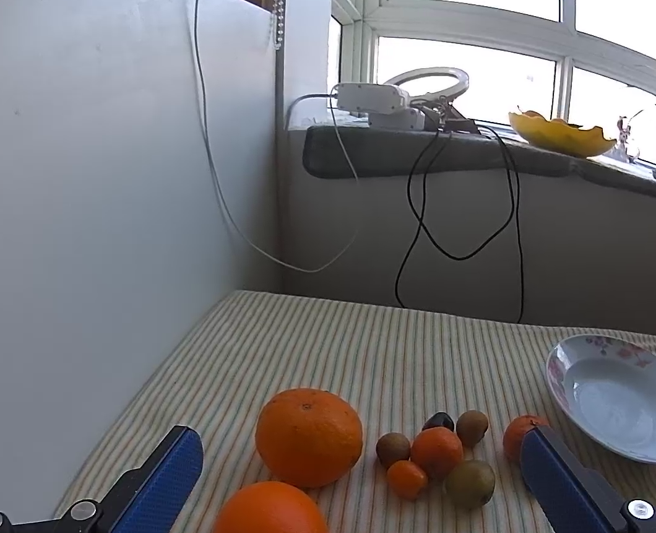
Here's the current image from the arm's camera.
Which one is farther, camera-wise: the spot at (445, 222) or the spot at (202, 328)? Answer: the spot at (445, 222)
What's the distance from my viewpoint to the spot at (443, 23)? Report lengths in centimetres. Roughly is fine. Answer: about 96 centimeters
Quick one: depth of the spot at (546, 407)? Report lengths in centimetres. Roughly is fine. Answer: about 28 centimeters
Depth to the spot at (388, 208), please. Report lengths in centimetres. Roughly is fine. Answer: about 58 centimeters
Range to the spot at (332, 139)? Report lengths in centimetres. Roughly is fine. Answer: about 57 centimeters
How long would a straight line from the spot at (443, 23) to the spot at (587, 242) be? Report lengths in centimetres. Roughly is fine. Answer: about 84 centimeters
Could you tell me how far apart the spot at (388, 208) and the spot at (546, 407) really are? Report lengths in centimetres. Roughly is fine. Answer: about 38 centimeters
